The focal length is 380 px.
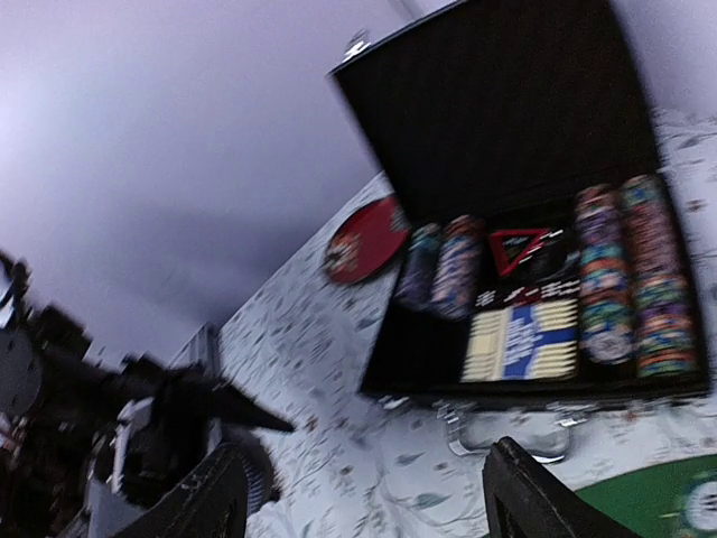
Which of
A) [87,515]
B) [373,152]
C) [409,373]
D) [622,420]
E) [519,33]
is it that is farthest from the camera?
[87,515]

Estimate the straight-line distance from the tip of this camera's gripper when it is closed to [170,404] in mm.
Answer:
194

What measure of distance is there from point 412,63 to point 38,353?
396mm

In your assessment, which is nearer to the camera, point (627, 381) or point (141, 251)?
point (627, 381)

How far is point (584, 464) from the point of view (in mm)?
209

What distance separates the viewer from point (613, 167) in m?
0.291

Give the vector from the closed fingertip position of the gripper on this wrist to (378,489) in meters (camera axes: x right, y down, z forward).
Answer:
(0.014, 0.144, 0.206)

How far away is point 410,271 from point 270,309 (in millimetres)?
311

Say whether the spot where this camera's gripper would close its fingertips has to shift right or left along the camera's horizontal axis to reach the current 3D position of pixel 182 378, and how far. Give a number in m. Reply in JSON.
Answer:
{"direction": "left", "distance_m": 0.125}

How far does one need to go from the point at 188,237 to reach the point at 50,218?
0.288m

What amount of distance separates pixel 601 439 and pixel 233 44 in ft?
2.347

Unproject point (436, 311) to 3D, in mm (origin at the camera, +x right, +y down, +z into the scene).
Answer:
(72, 42, 357)

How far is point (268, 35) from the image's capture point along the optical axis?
1.846 feet

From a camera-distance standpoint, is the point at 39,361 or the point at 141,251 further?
the point at 141,251

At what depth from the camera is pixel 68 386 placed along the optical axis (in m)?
0.199

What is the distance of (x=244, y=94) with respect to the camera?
0.598 meters

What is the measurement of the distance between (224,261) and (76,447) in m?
0.797

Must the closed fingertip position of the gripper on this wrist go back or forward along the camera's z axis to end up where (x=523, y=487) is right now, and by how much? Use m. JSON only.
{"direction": "back", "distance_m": 0.024}

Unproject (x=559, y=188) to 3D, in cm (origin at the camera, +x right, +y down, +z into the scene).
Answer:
(19.2, -7.5, 33.0)

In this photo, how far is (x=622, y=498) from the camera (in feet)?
0.576

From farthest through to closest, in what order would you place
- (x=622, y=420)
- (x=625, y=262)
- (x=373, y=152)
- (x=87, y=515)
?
(x=87, y=515) > (x=373, y=152) > (x=625, y=262) > (x=622, y=420)

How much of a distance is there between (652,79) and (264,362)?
2.106 feet

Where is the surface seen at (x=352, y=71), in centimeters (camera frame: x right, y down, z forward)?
(-0.9, -20.8, 37.0)

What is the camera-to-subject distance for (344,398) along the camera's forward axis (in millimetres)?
396

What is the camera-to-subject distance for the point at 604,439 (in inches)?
8.28

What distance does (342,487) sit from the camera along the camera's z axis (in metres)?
0.322

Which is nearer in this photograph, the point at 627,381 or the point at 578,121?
the point at 627,381
